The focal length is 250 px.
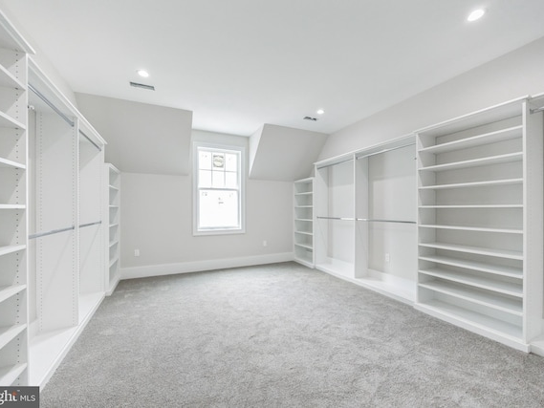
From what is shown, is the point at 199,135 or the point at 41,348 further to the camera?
the point at 199,135

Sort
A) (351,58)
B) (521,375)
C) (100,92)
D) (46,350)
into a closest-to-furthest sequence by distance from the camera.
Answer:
(521,375) → (46,350) → (351,58) → (100,92)

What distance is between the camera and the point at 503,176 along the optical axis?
2.39m

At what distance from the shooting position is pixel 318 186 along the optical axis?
484 centimetres

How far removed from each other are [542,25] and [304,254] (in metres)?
4.58

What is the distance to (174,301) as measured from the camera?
125 inches

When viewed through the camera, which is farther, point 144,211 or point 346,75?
point 144,211

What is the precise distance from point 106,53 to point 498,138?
3.80m

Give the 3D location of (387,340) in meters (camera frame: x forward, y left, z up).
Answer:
(2.15, -1.02, -1.20)

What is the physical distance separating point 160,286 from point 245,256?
174 centimetres

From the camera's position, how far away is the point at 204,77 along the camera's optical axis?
2810 millimetres

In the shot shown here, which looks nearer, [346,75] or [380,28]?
[380,28]

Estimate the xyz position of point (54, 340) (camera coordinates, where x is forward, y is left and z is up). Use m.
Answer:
(2.11, 1.80, -1.14)

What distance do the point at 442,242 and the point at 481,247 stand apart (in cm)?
42

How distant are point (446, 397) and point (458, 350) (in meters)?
0.68

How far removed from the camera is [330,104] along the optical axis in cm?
354

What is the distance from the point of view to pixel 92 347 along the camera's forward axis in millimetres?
2129

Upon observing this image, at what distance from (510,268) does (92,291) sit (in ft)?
15.3

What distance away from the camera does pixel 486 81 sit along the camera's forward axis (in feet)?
8.07

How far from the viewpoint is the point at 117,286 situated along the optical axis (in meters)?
3.78

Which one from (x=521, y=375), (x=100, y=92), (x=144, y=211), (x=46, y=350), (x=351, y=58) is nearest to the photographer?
(x=521, y=375)

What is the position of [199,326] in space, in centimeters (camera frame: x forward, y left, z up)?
(250, 72, -122)

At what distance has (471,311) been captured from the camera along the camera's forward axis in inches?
102
